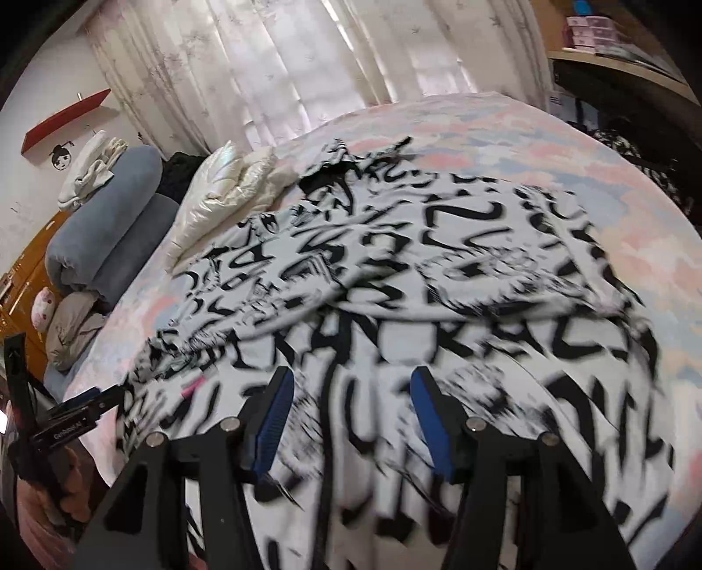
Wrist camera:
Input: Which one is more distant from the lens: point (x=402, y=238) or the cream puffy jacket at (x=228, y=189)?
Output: the cream puffy jacket at (x=228, y=189)
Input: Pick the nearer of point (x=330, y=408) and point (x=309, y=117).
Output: point (x=330, y=408)
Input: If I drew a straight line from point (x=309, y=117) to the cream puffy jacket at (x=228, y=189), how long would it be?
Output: 107.1 centimeters
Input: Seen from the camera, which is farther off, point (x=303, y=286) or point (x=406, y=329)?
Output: point (x=303, y=286)
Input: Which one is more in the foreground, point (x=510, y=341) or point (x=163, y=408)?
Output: point (x=510, y=341)
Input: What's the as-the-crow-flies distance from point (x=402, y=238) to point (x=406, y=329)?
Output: 13.6 centimeters
